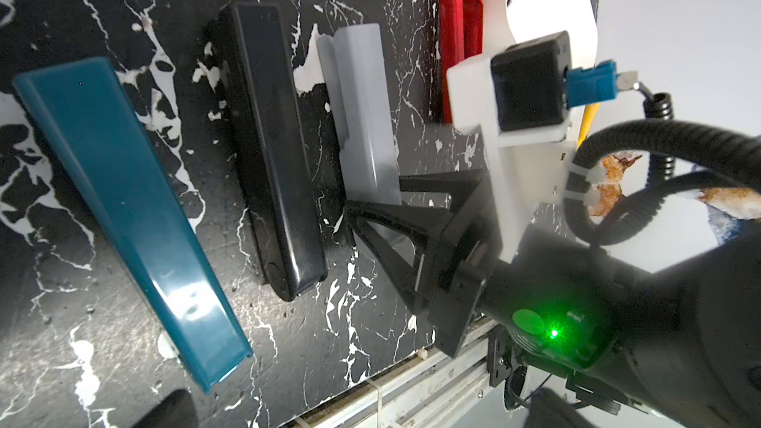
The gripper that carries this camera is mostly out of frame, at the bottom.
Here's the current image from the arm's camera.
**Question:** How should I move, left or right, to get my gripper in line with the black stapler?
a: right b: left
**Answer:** b

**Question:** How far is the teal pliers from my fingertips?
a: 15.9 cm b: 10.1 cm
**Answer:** b

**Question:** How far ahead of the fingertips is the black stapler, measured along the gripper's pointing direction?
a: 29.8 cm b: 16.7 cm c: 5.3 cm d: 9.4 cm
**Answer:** d

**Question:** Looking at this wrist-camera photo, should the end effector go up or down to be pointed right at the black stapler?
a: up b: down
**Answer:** a

